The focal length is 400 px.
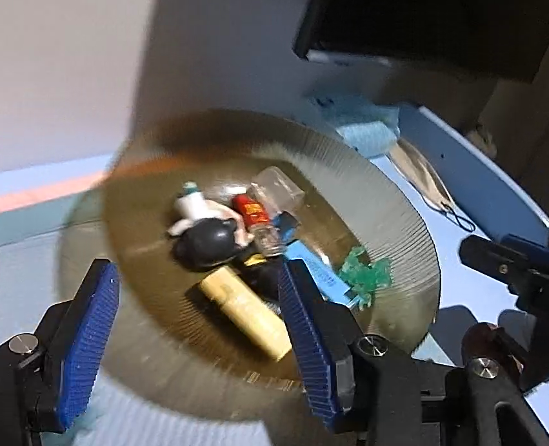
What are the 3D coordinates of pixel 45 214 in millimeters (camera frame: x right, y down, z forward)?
(-188, -3, 289)

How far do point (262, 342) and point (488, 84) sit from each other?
1130 millimetres

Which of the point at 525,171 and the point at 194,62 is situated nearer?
the point at 194,62

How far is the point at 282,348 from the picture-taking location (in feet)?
0.914

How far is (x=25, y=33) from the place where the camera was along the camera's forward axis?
0.776 ft

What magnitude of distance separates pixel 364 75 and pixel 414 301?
39.3 cm

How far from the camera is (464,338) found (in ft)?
1.228

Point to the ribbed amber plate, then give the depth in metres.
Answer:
(400, 227), 0.361 metres

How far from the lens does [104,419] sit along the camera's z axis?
0.209 m

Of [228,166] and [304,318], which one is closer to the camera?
[304,318]

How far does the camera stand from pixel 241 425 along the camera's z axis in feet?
0.791

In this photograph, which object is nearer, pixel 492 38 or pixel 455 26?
pixel 455 26

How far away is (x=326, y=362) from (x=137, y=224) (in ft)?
0.781

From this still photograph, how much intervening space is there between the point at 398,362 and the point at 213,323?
0.738 feet

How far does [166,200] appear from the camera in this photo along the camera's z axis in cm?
33.2

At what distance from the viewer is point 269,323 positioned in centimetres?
27.8

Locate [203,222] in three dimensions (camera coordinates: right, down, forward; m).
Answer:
(-0.056, -0.001, 0.309)

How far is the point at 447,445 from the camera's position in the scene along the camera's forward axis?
0.070 metres

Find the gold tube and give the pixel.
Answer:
(246, 307)
